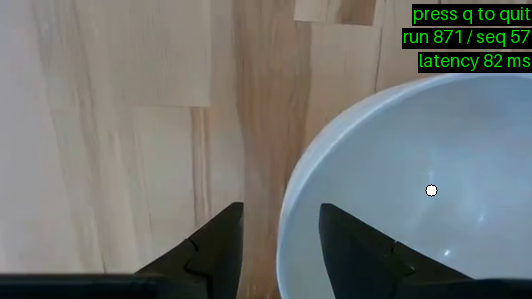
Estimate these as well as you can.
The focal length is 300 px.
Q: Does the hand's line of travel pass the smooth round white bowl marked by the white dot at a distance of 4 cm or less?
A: No
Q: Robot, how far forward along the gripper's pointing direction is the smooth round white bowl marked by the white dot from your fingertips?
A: 6.5 cm
